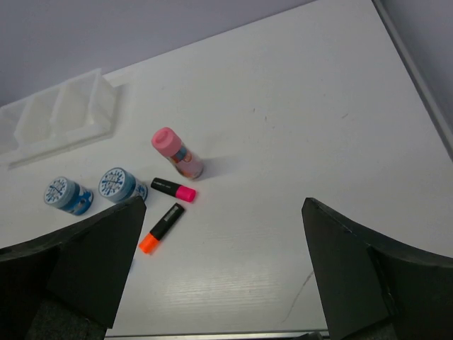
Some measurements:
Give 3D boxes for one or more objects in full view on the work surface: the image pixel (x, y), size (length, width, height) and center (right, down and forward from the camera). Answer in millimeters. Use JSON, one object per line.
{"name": "pink bottle", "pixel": [165, 141], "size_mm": [40, 33, 128], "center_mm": [-79, -20, 498]}
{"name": "pink and black highlighter", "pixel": [185, 193], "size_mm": [104, 26, 16], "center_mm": [-104, 38, 546]}

